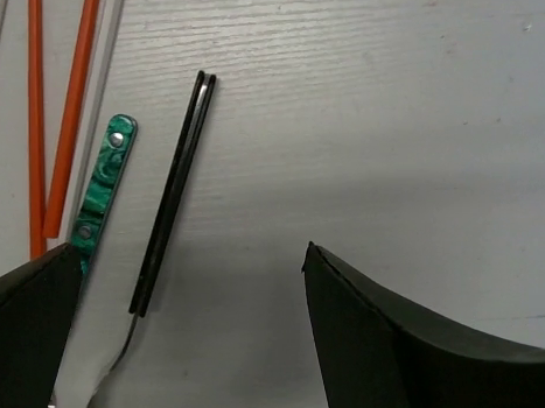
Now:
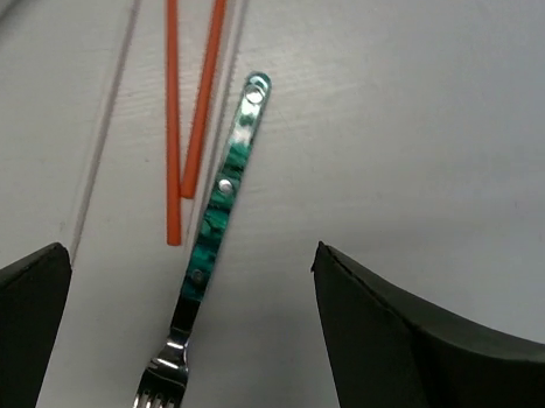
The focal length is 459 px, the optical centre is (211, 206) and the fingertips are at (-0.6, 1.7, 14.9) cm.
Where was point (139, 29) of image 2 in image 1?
[2, 59]
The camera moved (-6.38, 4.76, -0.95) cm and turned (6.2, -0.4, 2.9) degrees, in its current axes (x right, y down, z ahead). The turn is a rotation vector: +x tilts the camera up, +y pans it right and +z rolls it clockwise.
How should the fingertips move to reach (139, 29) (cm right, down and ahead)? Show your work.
In image 1: (2, 59)
Lens distortion: small
Corrected for the turn = (2, 59) rotated by (-6.2, 0.4, -2.9) degrees = (6, 123)
Parallax in x = 6 − 139 = -133 px
Pixels from centre = 6 − 211 = -205 px
Depth = (focal length × move right − pixels from centre × move ahead) ÷ parallax = (459 × (-6.38) − (-205) × (-0.95)) ÷ (-133) = (-2928.42 − 194.75) ÷ (-133) = -3123.17 ÷ (-133) = 23.5 cm
Right of the camera = (x − centre x) × depth ÷ focal length = (139 − 211) × 23.5 ÷ 459 = -3.7 cm
Down from the camera = (y − centre y) × depth ÷ focal length = (29 − 206) × 23.5 ÷ 459 = -9.1 cm
Offset = (right, down, depth) − fingertips = (-3.7, -9.1, 23.5) − (-0.6, 1.7, 14.9) = (-3.1, -10.8, 8.6) cm
Is that point where the fingertips would close? no
